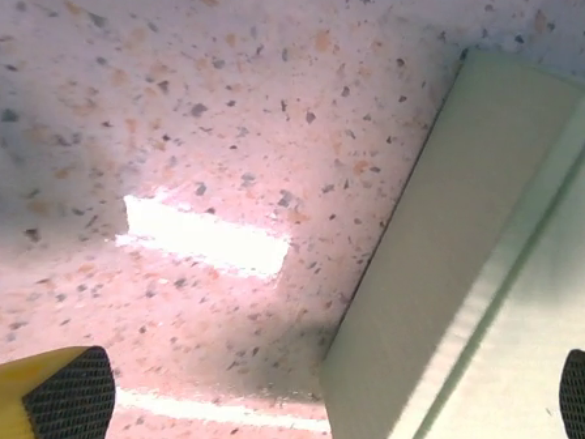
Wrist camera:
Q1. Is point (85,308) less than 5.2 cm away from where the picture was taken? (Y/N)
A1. N

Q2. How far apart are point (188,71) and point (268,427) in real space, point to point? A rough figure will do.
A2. They're about 11 cm apart.

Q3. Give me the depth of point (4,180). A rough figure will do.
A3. Roughly 10 cm from the viewpoint.

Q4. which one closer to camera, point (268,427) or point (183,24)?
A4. Point (183,24), I think.

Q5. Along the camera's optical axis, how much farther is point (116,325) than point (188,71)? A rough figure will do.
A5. Estimated 3 cm.

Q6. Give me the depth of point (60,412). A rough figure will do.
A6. Roughly 8 cm from the viewpoint.

